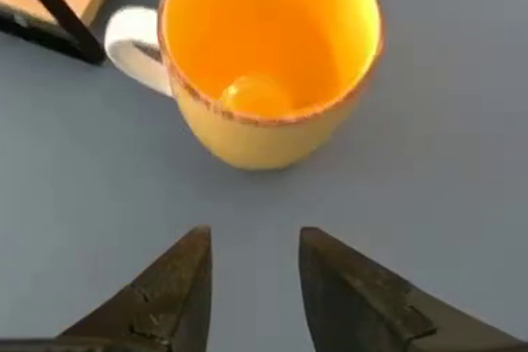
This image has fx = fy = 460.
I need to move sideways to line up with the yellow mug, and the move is 11 mm right.
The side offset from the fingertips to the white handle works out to 46 mm left.
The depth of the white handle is 195 mm.
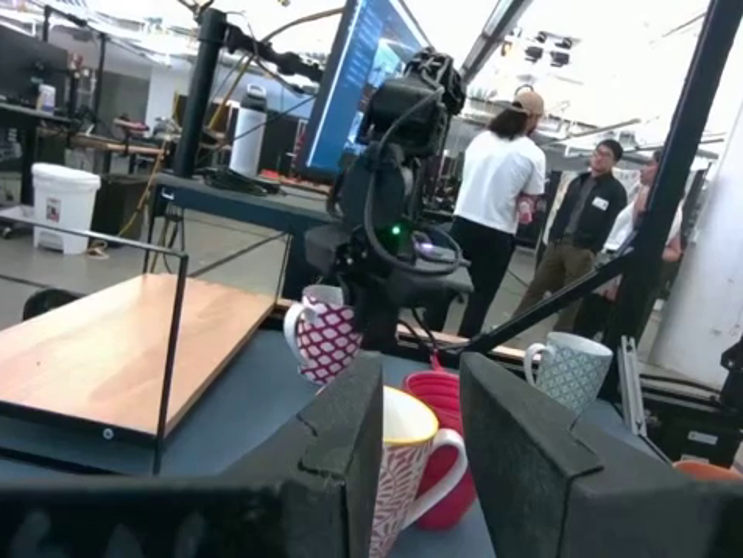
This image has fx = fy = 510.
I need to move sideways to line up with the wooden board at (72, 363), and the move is 275 mm left.
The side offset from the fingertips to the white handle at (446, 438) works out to 37 mm right.
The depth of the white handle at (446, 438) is 350 mm.
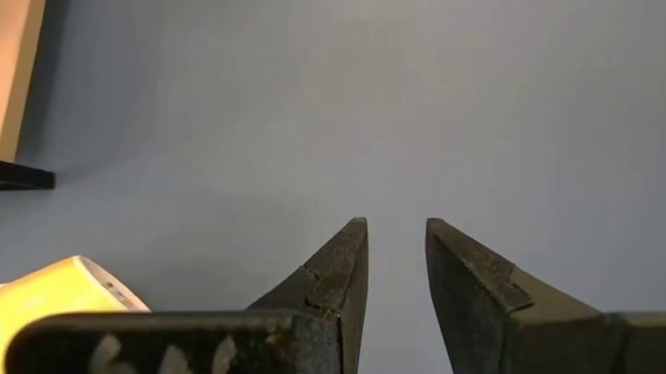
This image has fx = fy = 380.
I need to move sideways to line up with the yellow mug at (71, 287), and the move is 143 mm left.
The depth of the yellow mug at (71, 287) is 170 mm.
